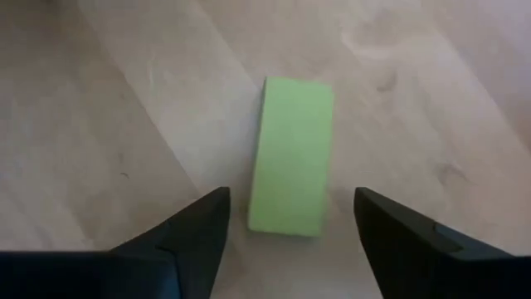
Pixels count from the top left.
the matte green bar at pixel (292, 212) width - 1.1 inches
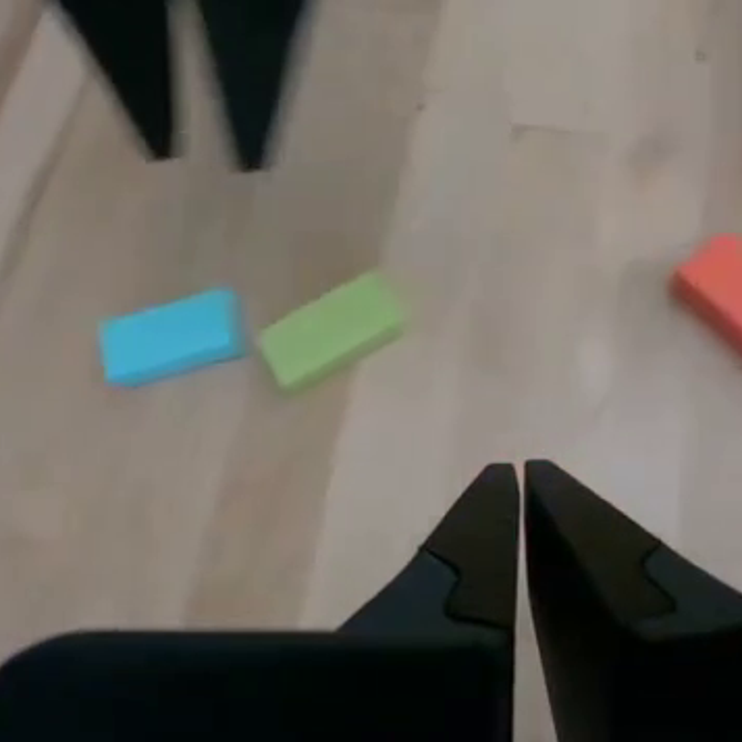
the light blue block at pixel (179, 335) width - 1.2 inches
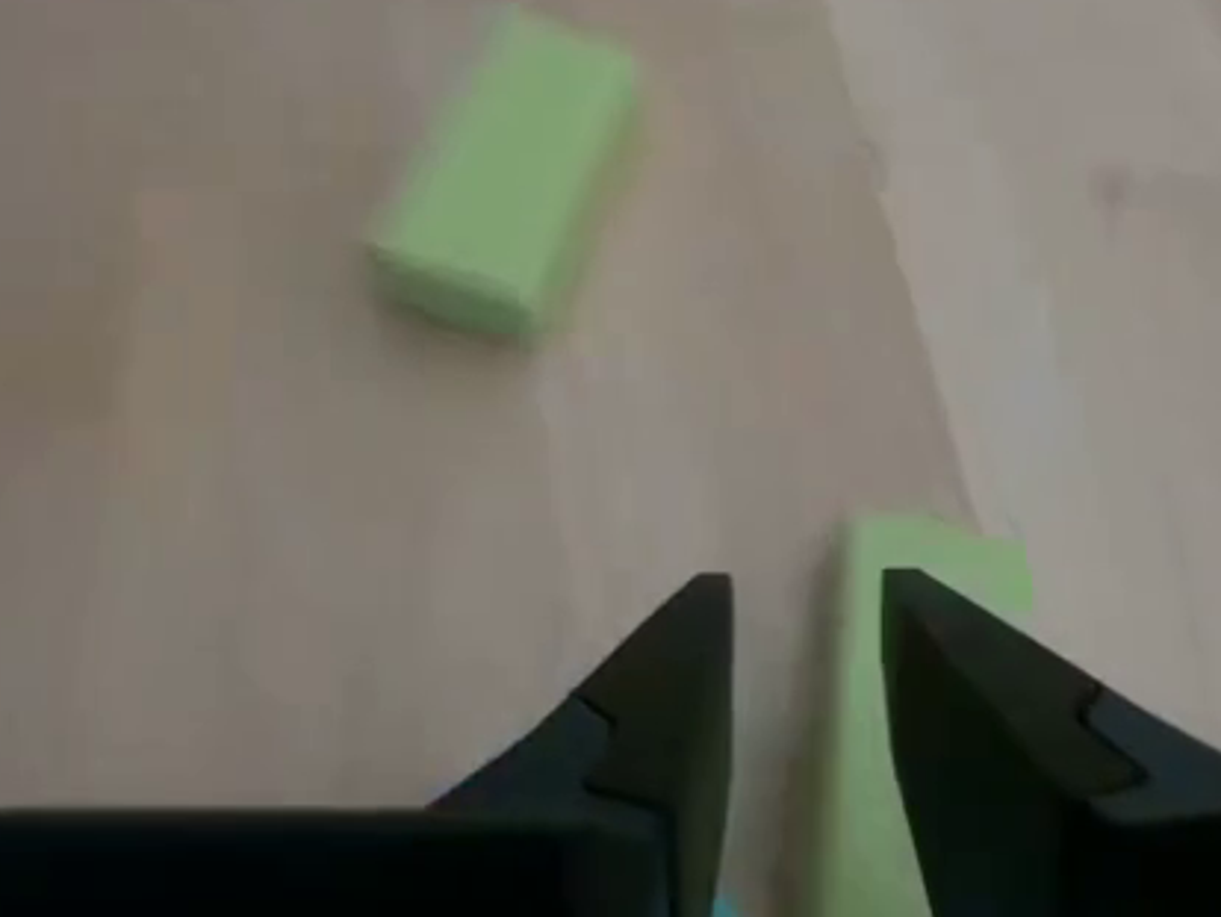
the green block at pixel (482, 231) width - 1.2 inches
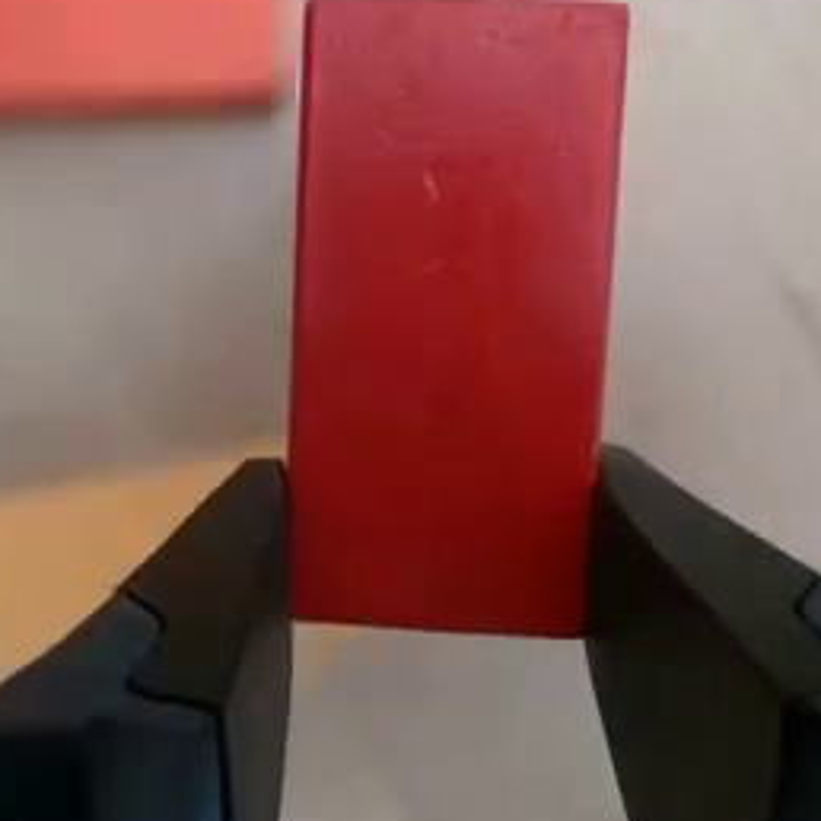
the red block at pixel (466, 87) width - 1.2 inches
